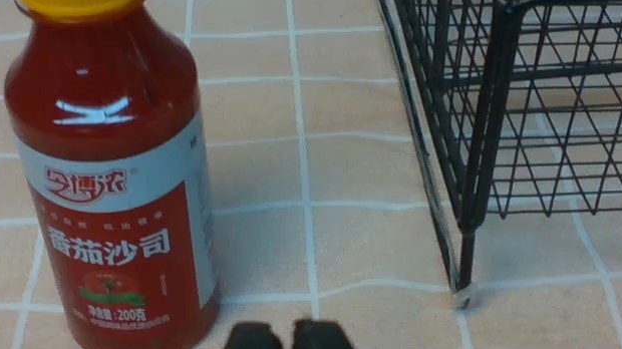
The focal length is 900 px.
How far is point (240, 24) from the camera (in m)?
0.42
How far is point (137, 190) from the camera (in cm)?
23.1
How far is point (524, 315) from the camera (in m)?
0.29
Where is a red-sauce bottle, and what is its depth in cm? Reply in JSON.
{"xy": [113, 151], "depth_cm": 22.2}
